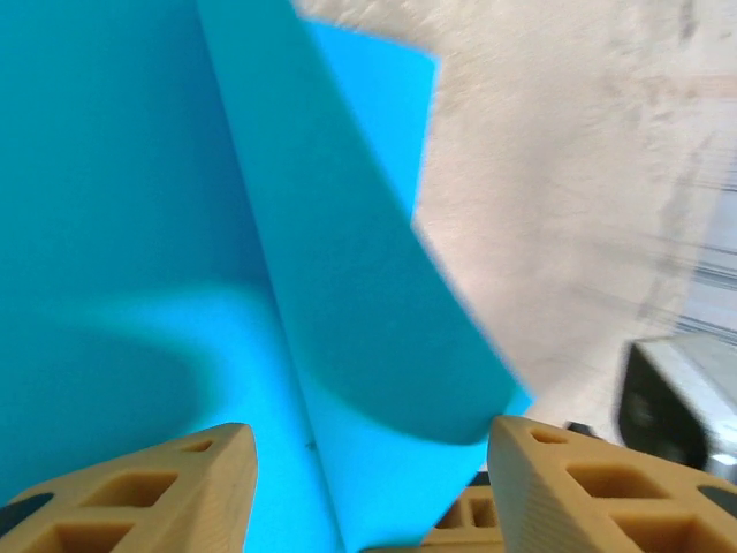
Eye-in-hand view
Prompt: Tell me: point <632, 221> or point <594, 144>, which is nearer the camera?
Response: point <594, 144>

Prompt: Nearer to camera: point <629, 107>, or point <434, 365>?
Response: point <434, 365>

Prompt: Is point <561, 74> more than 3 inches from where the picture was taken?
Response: yes

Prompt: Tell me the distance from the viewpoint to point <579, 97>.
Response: 7.3 inches

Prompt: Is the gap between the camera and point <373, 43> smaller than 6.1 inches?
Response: yes

